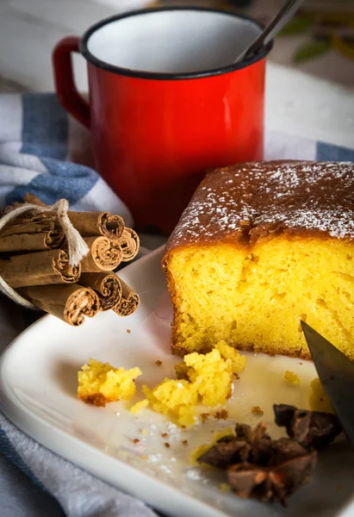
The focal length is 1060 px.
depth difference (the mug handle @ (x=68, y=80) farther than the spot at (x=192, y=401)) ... 12.5 cm.
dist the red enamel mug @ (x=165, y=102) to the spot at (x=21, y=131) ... 10.5 cm.
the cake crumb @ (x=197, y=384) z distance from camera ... 34.9 cm.
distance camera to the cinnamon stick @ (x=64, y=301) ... 36.2 cm.
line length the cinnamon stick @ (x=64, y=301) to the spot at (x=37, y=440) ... 5.1 cm.
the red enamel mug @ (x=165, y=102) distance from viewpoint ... 42.0 cm.
